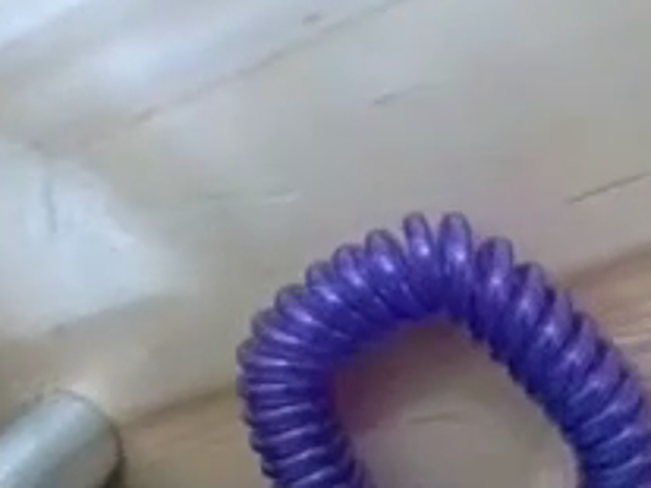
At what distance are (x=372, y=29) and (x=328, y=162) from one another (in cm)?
1.2

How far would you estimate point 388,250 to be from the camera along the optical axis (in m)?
0.091

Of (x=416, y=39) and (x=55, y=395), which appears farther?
(x=55, y=395)

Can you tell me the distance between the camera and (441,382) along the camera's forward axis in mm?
97

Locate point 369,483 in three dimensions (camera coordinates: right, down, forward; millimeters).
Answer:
(4, 24, 102)

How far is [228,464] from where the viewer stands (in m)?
0.111

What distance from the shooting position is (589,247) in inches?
3.41

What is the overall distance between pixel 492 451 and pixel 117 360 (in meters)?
0.040

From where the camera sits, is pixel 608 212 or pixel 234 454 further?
pixel 234 454

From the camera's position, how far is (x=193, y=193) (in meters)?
0.100

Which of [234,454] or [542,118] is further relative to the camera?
[234,454]

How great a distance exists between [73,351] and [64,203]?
0.054 ft

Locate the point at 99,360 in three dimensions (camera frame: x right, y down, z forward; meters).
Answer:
(-0.023, 0.012, 0.112)

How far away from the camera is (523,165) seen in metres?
0.087

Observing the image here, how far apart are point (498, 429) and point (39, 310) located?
0.049 metres

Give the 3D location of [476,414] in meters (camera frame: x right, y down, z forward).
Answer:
(0.015, 0.016, 0.097)

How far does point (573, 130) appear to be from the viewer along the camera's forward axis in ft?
0.275

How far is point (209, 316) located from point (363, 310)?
0.063 ft

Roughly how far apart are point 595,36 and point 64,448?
0.070 meters

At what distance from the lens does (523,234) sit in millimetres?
89

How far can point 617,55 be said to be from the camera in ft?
0.263
